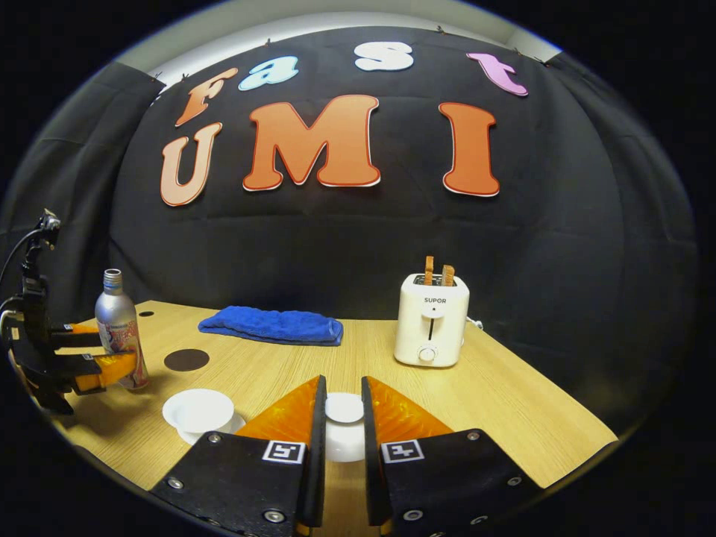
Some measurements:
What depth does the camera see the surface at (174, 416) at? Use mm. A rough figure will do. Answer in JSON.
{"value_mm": 143}

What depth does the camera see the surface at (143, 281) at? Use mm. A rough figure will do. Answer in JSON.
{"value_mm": 653}

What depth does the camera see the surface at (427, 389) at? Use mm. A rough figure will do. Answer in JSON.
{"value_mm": 321}

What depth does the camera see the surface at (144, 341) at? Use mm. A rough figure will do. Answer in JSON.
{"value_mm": 375}

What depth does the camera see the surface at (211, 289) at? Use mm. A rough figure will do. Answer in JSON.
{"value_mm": 648}

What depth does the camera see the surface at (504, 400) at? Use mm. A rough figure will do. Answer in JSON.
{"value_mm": 255}

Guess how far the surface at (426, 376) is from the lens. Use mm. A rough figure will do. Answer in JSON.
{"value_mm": 363}

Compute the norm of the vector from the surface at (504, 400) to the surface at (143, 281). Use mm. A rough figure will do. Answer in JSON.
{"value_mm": 1159}

